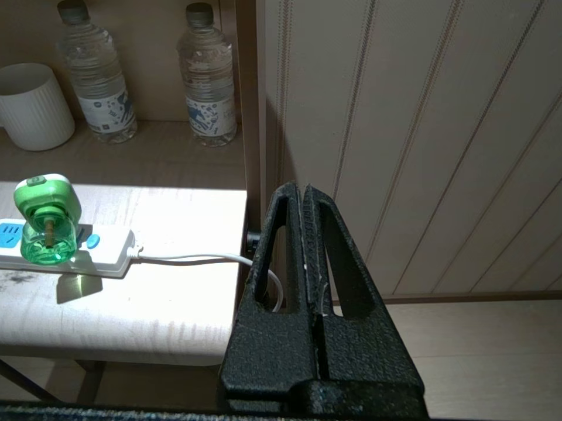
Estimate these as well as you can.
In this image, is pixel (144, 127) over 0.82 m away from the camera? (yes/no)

no

